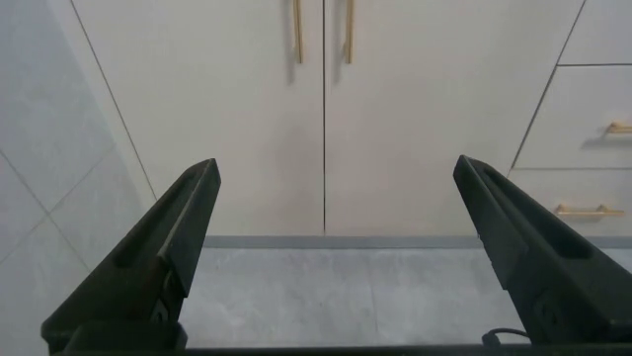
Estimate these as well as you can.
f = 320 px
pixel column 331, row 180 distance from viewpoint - 72 centimeters
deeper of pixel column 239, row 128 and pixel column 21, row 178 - pixel column 239, row 128
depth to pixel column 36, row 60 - 50 centimeters
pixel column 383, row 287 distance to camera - 83 centimeters
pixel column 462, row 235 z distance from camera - 82 centimeters
